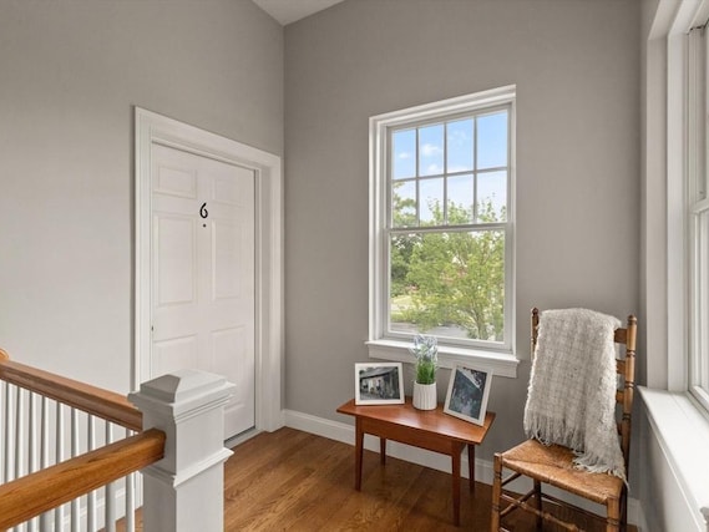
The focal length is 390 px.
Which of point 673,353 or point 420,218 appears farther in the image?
point 420,218

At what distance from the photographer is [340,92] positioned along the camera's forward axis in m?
2.69

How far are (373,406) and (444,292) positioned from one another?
2.67 feet

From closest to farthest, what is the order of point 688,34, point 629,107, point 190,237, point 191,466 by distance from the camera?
point 191,466
point 688,34
point 629,107
point 190,237

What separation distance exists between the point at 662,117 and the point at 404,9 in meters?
1.63

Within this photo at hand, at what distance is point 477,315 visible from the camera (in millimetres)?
2305

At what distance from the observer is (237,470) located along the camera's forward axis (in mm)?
2354

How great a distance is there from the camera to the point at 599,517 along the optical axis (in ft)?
5.45

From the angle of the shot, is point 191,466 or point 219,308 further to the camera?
point 219,308

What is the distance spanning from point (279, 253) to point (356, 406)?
126 centimetres

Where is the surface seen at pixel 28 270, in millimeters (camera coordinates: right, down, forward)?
(-1360, 21, 1663)

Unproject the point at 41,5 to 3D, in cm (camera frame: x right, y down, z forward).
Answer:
(-133, -111, 170)

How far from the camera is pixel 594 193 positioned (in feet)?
6.20

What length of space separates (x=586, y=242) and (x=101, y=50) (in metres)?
2.55

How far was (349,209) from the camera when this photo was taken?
8.73 ft

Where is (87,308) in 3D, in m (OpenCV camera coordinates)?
(-1.24, 0.20, 1.85)

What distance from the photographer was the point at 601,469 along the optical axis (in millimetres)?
1483

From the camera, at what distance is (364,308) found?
103 inches

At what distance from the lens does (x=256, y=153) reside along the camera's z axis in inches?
106

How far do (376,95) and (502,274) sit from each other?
1.41 meters

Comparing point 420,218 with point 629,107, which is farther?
point 420,218

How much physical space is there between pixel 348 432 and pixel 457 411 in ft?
3.03

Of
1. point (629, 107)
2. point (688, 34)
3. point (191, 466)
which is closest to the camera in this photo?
point (191, 466)
